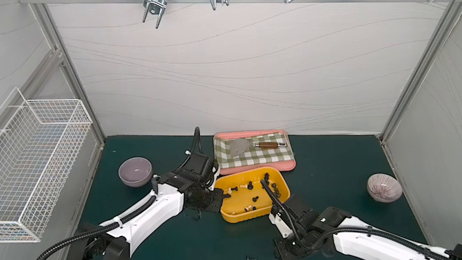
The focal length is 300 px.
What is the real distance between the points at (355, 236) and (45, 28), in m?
0.997
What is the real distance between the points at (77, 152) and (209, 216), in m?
0.371
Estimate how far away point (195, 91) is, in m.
1.099
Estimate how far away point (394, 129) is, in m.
1.208
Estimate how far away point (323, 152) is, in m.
1.189
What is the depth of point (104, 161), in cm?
115.1
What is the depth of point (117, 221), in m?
0.491
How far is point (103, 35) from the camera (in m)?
0.932
